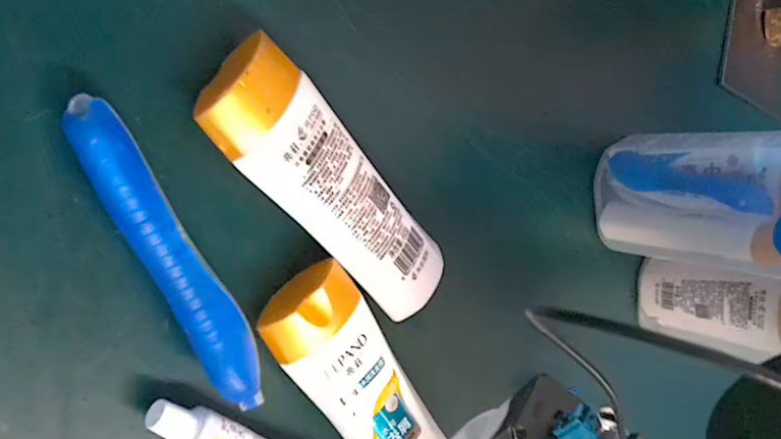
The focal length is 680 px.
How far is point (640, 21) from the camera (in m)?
0.431
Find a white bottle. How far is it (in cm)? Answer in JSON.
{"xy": [266, 114], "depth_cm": 23.1}
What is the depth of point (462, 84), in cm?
32.9
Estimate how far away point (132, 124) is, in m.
0.225
